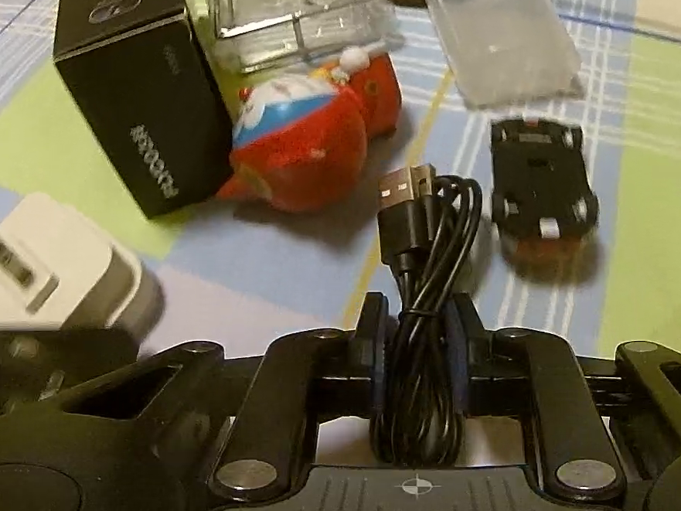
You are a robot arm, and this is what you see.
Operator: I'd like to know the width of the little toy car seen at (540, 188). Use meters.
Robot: about 0.031 meters
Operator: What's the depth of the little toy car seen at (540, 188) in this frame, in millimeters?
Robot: about 178 millimeters
